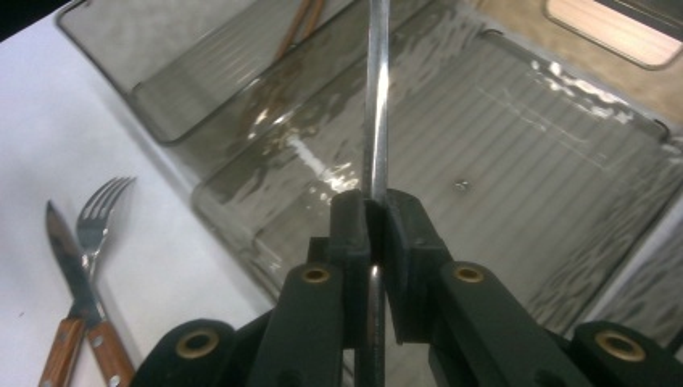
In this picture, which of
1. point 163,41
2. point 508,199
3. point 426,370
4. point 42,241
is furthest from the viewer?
point 163,41

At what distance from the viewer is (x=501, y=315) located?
57 mm

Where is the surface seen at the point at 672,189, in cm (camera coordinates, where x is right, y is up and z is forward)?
(19.8, 0.2, 20.8)

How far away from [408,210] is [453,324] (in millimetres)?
31

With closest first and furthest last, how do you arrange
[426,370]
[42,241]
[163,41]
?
1. [426,370]
2. [42,241]
3. [163,41]

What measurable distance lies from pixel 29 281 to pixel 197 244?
121mm

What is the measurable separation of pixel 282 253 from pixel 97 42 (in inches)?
8.27

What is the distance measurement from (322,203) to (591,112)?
0.654 feet

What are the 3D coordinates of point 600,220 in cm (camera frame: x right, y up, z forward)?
(16.0, -1.6, 21.5)

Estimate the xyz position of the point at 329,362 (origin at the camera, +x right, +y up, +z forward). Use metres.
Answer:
(-0.002, -0.023, 0.048)

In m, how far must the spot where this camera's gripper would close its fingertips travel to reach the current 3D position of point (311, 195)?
0.13

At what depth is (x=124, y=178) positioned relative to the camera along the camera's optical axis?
0.877 ft

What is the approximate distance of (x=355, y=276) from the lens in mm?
70

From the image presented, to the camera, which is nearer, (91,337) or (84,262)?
(91,337)

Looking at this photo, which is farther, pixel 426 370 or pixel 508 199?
pixel 508 199

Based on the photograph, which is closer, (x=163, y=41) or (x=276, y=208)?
(x=276, y=208)

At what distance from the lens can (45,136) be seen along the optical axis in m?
0.29

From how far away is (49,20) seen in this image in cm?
35.3

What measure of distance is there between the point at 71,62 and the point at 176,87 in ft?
0.40

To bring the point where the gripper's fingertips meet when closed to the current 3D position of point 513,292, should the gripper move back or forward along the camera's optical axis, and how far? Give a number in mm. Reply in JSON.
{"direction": "forward", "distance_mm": 92}

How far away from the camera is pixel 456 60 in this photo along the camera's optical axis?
0.28 m

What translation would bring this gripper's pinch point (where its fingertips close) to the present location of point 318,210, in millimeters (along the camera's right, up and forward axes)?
(-24, -5, 126)

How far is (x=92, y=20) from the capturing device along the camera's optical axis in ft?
0.81

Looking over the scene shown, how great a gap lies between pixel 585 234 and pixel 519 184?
4.8 cm

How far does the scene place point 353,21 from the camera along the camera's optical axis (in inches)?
8.49

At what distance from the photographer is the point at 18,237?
0.26 metres

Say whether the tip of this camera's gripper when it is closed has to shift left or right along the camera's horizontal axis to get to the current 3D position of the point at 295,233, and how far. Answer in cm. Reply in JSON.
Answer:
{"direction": "left", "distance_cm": 3.9}
